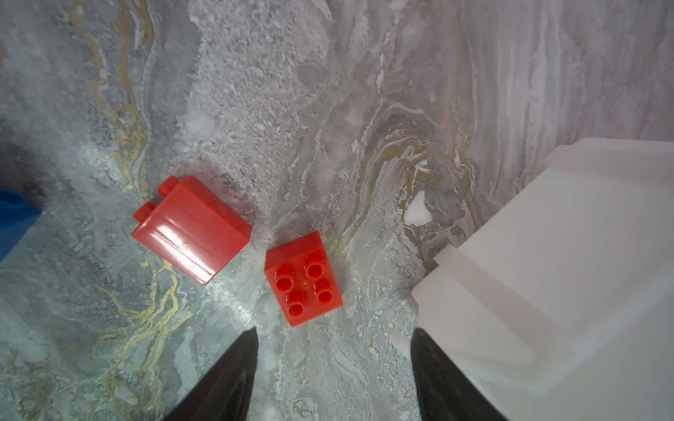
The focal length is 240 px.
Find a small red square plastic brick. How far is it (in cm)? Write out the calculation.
Position in the image: (303, 279)
Opposite edges: (288, 243), (317, 316)
Apparent size = √((317 − 288)² + (316 − 243)²) = 79 px
Physical size ≈ 4.1 cm
Depth = focal length × physical size / apparent size = 240 × 4.1 / 79 = 12.5 cm
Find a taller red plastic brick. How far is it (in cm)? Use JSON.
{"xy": [191, 230], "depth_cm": 10.8}
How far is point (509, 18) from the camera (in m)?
0.124
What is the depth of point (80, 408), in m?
0.139
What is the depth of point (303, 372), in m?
0.167
